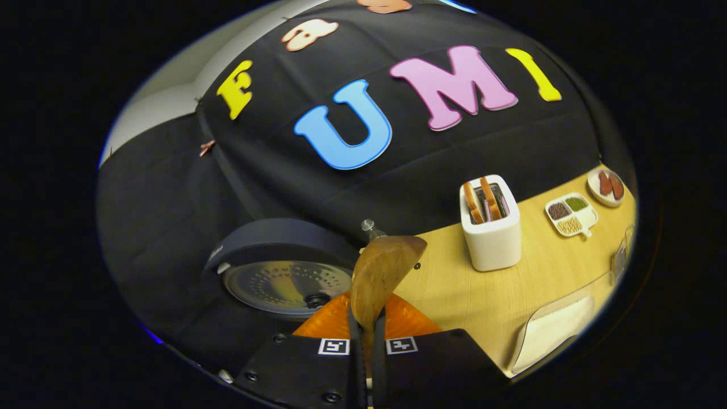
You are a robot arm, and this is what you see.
Depth of the spot at pixel <452, 184> from the viewer, in cm? Answer: 56.9 cm
Depth estimate for the spot at pixel <376, 108>, please. Answer in cm. Answer: 50.8 cm
I'd like to know which is nearer the camera: the spot at pixel <238, 193> or the spot at pixel <417, 153>. Answer: the spot at pixel <417, 153>
distance camera the spot at pixel <365, 147>
Answer in cm. Answer: 58.5 cm
Estimate how far the spot at pixel <452, 184> lies from the spot at pixel <390, 134> in the physical scene. Answer in cm. Answer: 28.2 cm
Please estimate how far the spot at pixel <417, 153> lies from the spot at pixel <379, 115>. Answer in cm. Answer: 18.6 cm
Please determine how far apart the spot at pixel <238, 193> and the spot at pixel <365, 147> are. Answer in cm. Answer: 60.5 cm
